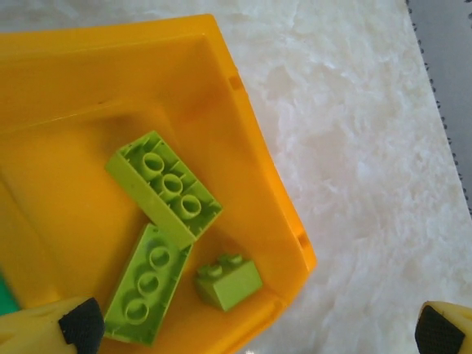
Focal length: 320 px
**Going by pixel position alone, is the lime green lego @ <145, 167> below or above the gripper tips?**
Above

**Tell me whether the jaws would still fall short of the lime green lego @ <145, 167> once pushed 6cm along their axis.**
Yes

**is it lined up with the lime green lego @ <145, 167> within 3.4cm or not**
No

